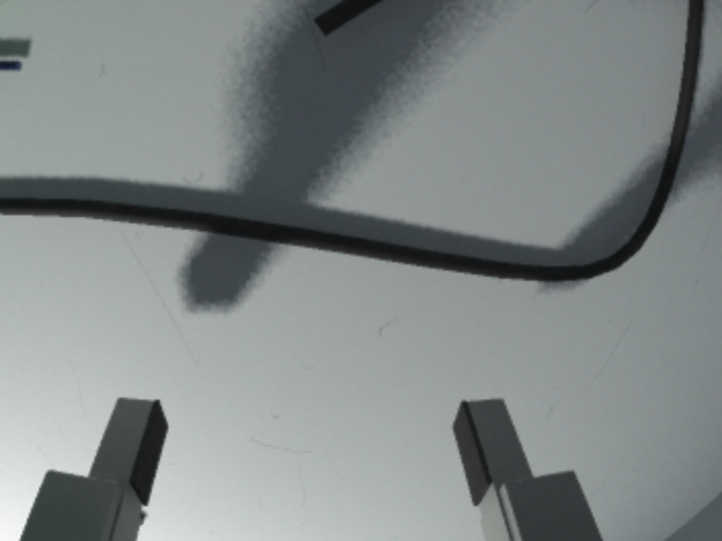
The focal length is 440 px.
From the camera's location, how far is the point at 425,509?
0.238 m

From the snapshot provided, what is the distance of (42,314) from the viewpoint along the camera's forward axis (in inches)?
5.23

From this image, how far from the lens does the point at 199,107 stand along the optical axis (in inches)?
4.16

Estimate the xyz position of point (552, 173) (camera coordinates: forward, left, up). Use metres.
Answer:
(0.130, -0.061, 0.030)

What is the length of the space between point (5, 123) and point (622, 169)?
0.198 meters

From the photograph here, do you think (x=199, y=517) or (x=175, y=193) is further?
(x=199, y=517)

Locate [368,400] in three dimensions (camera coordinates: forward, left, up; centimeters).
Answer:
(17.4, -0.3, -5.3)

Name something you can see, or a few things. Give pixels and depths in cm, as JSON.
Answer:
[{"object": "bolt", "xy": [1, 66], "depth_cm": 8.3}]

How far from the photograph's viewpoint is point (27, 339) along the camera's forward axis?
13.8 cm

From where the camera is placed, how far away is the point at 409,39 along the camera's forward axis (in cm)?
10.4

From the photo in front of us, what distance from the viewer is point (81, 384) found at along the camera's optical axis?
153 mm

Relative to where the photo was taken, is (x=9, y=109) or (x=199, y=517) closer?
(x=9, y=109)

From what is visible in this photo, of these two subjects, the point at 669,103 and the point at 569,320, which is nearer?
the point at 669,103

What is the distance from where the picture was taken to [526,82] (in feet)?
0.371

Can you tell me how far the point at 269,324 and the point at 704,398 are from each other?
29.0 cm

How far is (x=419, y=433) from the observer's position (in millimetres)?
192

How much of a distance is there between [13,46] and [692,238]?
0.253 metres

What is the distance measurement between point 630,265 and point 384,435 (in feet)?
0.416
